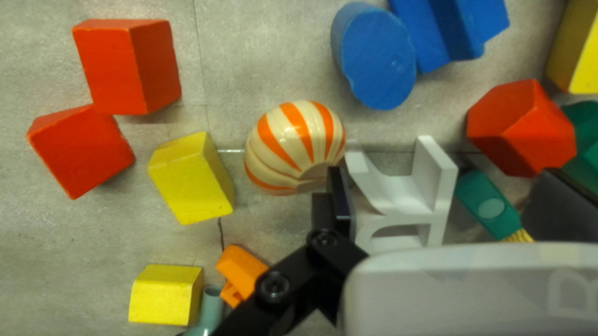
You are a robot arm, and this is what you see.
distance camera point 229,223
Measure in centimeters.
23.5

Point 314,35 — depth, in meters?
0.174

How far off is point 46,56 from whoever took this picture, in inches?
6.9

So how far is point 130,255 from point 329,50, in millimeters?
203

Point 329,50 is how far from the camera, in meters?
0.178

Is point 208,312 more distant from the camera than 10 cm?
yep

